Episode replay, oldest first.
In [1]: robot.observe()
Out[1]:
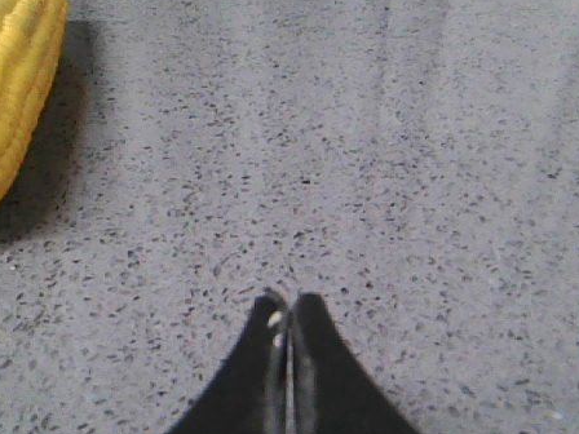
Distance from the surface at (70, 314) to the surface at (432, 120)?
15.1 centimetres
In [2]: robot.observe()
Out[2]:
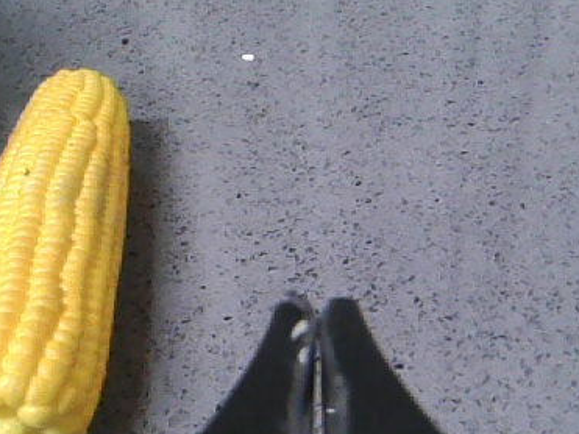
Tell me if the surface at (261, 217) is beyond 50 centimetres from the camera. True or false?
false
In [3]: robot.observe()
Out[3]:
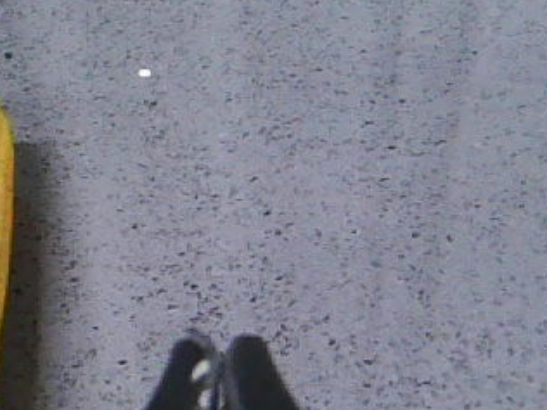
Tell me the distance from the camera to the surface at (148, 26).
40.3 centimetres
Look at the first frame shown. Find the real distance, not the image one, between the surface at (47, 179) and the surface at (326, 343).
15.1 centimetres
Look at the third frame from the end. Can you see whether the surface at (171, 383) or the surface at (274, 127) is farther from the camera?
the surface at (274, 127)
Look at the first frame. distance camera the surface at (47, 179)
21.5 centimetres
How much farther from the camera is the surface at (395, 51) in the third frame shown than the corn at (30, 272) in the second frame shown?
15.9 centimetres
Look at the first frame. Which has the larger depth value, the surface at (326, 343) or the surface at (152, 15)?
the surface at (152, 15)
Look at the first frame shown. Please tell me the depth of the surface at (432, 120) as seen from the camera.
24.6 centimetres
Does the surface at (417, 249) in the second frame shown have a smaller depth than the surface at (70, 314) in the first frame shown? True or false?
false
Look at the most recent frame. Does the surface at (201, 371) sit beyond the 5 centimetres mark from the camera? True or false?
true
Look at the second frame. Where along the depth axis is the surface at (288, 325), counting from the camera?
10.6 centimetres
